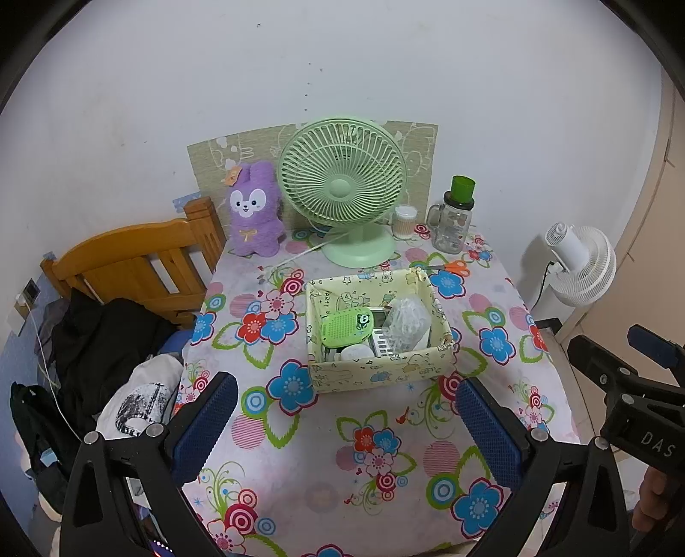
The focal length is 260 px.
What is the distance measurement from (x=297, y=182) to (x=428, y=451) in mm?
466

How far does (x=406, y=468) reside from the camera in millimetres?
308

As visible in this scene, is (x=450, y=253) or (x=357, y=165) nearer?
(x=357, y=165)

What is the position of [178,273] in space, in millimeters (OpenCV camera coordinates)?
(-532, -82, 713)

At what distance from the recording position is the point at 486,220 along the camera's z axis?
2.306ft

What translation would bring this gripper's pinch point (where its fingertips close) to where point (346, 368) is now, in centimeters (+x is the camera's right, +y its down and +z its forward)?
(0.1, 5.4, 19.6)

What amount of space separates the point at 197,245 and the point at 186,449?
0.752 m

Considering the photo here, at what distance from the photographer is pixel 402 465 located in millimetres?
311

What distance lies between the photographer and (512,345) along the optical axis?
42.9 centimetres

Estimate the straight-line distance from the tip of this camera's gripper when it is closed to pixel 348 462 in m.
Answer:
0.271

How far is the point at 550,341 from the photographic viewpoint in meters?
1.212

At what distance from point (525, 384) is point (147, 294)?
113.3 centimetres

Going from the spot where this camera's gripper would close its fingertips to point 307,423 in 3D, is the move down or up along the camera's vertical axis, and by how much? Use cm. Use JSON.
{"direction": "down", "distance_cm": 15.1}

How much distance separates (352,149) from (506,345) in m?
0.439

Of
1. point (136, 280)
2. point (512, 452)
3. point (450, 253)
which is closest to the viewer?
point (512, 452)

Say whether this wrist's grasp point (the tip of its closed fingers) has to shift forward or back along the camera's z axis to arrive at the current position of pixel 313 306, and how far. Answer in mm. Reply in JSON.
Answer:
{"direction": "forward", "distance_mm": 265}

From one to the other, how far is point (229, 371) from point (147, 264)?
0.565 metres

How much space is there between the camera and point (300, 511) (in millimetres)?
270

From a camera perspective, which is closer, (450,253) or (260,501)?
(260,501)

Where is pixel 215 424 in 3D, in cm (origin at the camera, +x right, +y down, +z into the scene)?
(-5.1, 4.9, 8.5)

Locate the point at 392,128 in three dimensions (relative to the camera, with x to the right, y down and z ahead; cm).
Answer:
(10.9, -39.1, 50.4)

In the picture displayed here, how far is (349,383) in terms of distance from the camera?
1.197 feet

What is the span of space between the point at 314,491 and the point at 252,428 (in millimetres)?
135

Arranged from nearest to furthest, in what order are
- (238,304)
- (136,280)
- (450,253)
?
(238,304), (450,253), (136,280)

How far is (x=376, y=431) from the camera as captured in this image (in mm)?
350

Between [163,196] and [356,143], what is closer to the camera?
[356,143]

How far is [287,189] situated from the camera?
43.2 cm
